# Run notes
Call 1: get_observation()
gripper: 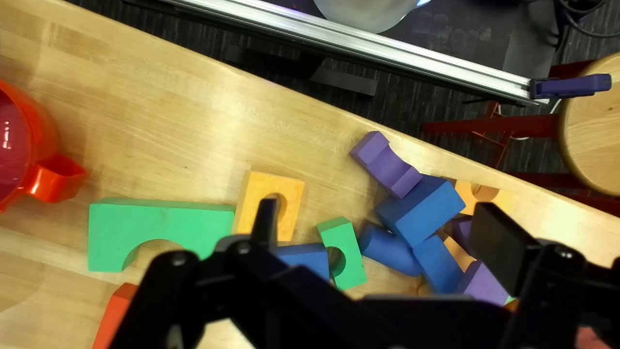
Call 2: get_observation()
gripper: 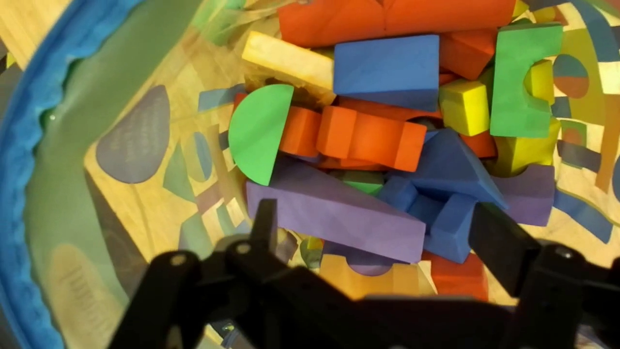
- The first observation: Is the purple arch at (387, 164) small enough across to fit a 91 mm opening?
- yes
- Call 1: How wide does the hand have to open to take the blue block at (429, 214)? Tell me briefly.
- About 53 mm.
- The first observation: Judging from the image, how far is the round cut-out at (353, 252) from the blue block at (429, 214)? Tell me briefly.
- Looks like 99 mm.
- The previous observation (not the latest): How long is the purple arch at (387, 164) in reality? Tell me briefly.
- Around 84 mm, longest side.
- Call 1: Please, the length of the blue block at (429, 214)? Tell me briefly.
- I make the blue block at (429, 214) about 81 mm.
